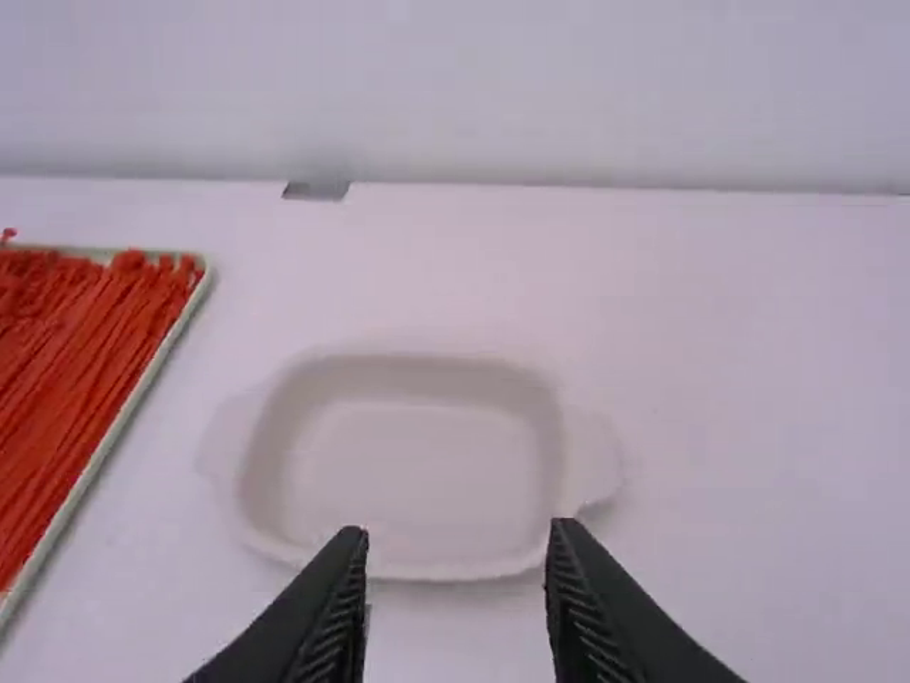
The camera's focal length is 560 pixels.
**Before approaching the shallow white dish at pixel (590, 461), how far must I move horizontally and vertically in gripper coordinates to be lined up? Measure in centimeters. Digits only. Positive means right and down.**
[+7.6, +12.9]

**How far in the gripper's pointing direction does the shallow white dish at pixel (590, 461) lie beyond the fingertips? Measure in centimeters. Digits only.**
19.4

